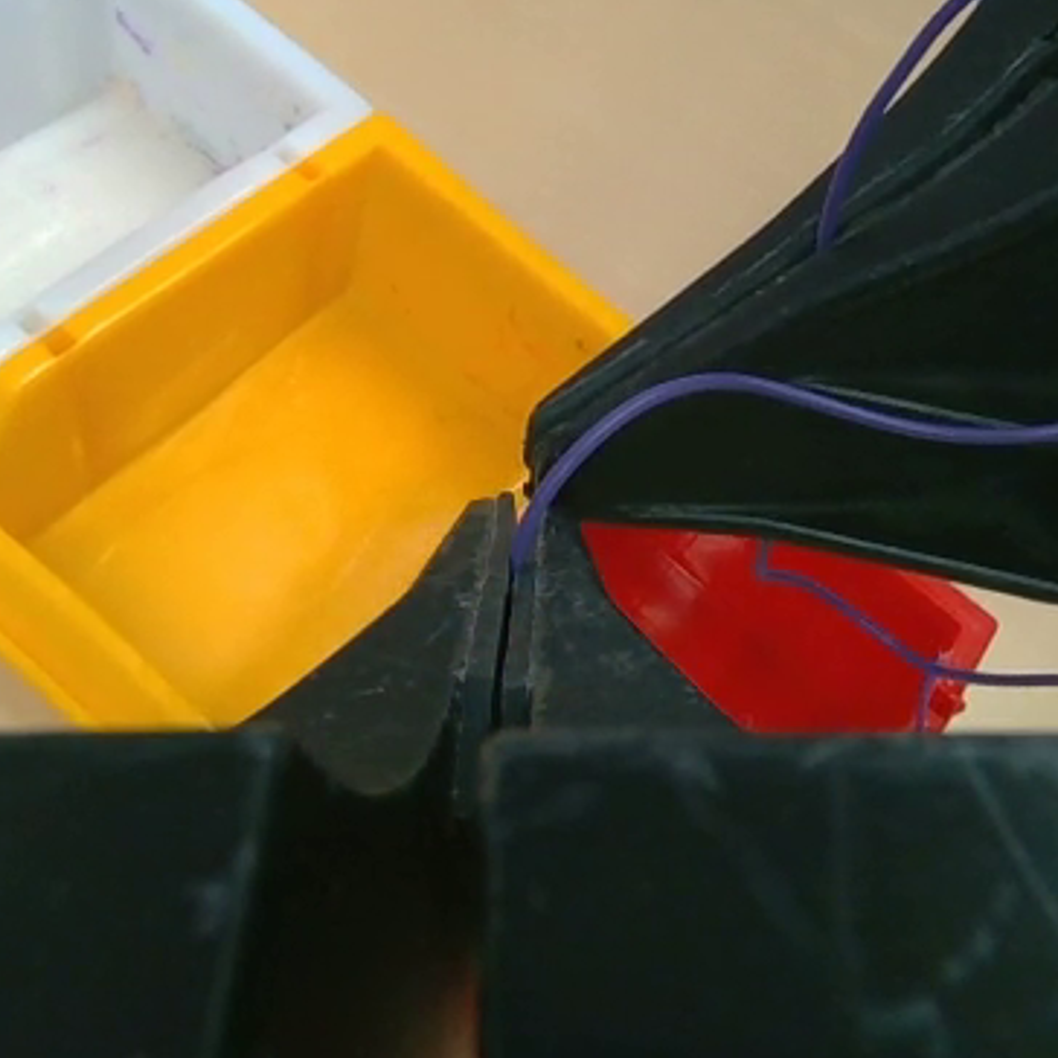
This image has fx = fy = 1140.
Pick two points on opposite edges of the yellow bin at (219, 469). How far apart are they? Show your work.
Actual size ≈ 17.8 cm
Edge pixels: (12, 660), (486, 205)
Size in the image = √((486 - 12)² + (660 - 205)²) = 657 px
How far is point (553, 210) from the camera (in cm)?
45.3
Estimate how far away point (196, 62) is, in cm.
37.6
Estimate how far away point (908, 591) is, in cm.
32.3
